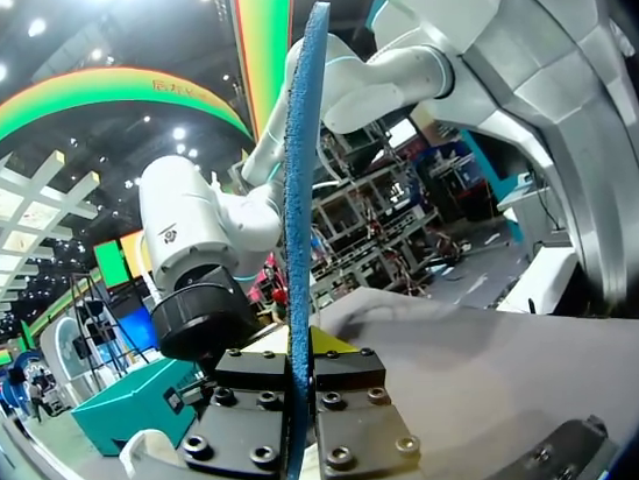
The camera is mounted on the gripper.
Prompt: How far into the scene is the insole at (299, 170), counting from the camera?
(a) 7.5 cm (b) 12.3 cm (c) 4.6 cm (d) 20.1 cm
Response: (a)

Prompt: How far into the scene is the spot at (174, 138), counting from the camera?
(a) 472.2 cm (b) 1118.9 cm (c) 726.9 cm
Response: (a)

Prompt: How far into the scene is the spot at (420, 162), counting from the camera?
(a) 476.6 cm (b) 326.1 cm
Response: (a)

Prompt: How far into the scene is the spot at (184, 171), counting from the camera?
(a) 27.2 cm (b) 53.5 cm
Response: (a)

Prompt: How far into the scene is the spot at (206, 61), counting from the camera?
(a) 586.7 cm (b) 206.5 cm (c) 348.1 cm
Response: (c)

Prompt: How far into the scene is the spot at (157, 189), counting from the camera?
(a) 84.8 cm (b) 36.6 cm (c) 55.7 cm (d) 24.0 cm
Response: (d)

